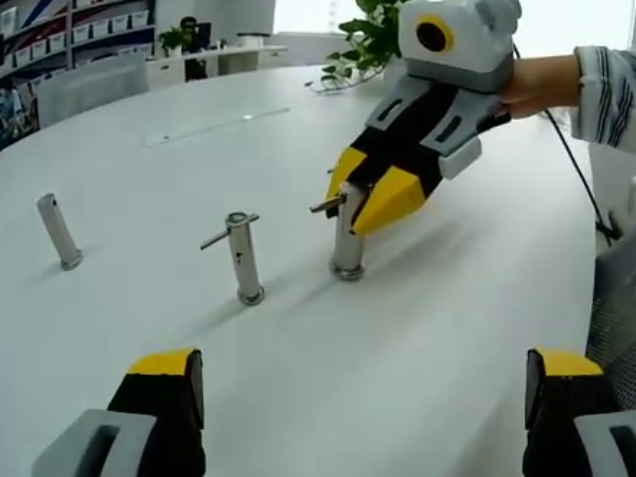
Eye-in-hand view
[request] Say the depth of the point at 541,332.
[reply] Approximately 17.1 cm
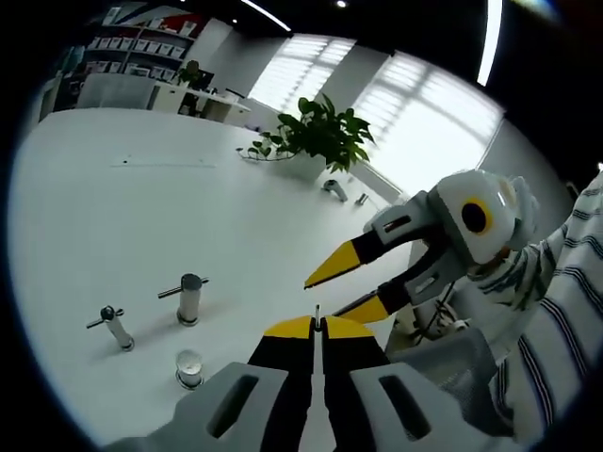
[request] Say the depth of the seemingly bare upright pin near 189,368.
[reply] Approximately 8.8 cm
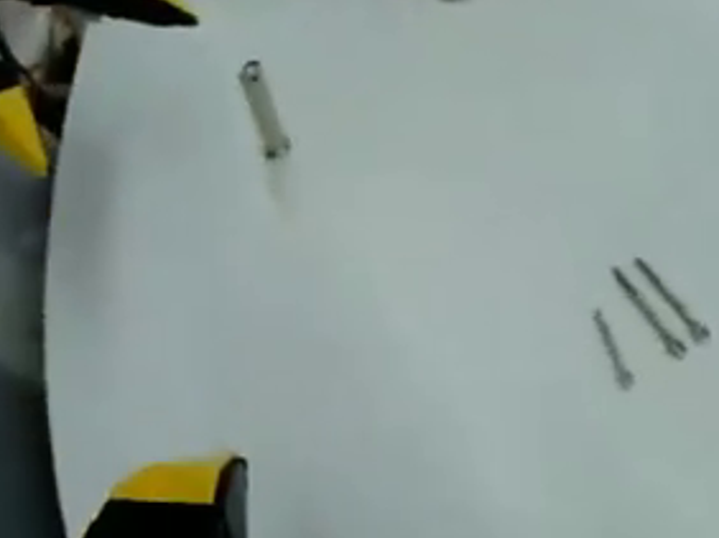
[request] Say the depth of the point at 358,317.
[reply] Approximately 25.0 cm
